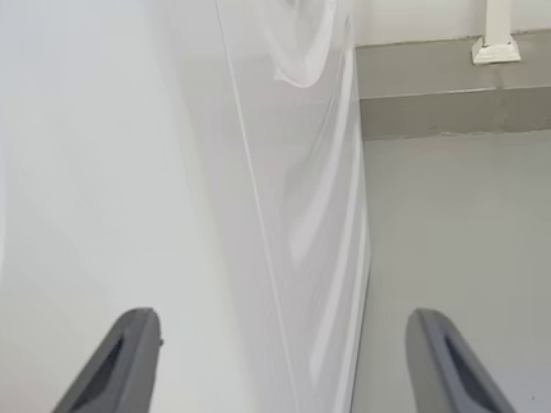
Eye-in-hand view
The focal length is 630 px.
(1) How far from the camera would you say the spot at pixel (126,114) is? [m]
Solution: 0.206 metres
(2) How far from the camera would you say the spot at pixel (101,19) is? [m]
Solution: 0.191 metres
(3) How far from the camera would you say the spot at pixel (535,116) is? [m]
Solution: 0.983 metres
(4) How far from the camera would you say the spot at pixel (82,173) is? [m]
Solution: 0.222 metres
